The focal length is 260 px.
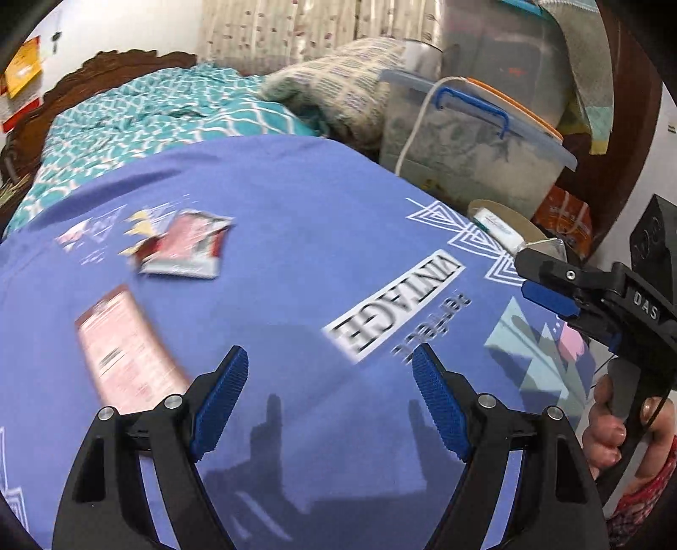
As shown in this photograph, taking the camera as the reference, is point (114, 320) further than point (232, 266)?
No

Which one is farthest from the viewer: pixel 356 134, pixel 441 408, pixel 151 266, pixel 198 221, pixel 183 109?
pixel 183 109

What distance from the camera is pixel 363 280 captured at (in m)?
0.226

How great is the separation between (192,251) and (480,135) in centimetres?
53.3

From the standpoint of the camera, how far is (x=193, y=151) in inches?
15.10

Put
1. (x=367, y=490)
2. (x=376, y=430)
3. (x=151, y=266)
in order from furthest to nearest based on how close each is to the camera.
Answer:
(x=151, y=266) → (x=376, y=430) → (x=367, y=490)

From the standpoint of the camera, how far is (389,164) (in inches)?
23.49

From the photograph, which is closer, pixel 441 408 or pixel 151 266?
pixel 441 408

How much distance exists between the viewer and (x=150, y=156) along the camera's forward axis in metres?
0.356

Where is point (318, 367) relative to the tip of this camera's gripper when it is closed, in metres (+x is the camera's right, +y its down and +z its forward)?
(-0.009, 0.020, 0.035)

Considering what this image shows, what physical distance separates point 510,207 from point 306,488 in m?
0.592

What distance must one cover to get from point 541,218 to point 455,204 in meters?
0.749

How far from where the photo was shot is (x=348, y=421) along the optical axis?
0.470ft

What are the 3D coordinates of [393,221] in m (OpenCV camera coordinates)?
(0.073, -0.076, 0.301)

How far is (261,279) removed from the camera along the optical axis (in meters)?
0.211

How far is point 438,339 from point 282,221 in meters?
0.196

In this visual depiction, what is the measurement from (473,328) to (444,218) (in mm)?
180

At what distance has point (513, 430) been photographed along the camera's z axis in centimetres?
5.7

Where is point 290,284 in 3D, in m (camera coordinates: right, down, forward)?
(-0.034, 0.000, 0.213)

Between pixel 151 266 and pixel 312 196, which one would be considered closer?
pixel 151 266

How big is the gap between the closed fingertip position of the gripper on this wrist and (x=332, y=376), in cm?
4.1

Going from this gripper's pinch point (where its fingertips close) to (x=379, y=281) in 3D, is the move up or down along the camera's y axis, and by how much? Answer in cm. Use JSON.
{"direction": "up", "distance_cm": 3.7}

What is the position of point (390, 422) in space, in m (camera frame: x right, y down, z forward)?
(0.037, 0.087, 0.145)

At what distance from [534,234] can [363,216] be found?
39.1cm

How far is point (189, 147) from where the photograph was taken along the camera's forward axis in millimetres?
387

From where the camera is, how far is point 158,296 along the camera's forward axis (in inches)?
7.23

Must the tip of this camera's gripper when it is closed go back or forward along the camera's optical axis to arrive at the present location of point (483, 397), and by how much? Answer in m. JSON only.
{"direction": "back", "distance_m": 0.061}
